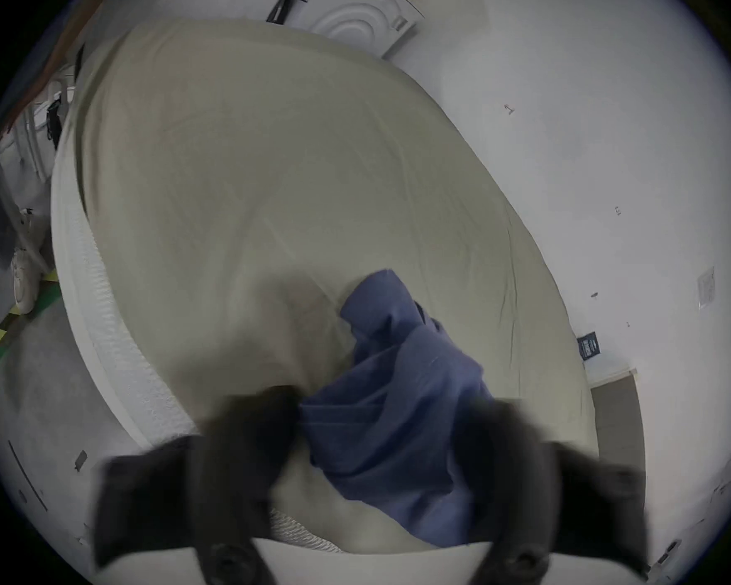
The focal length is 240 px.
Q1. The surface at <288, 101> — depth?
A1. 19.2 centimetres

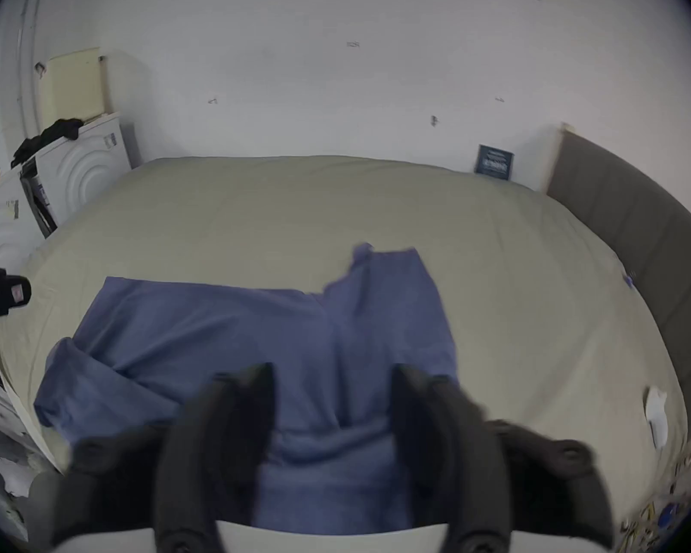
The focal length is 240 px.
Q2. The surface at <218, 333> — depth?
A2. 25.9 centimetres

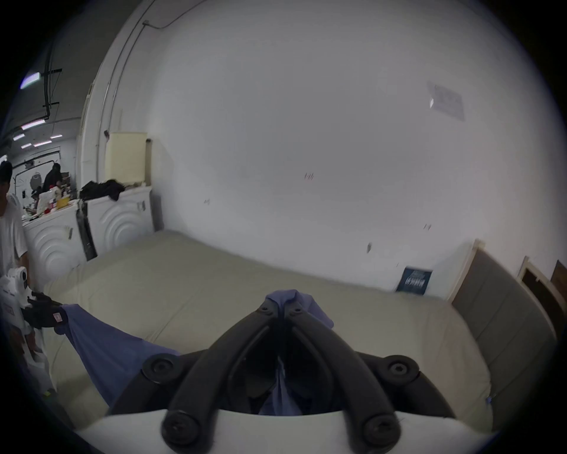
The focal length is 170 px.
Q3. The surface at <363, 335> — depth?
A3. 45.1 centimetres

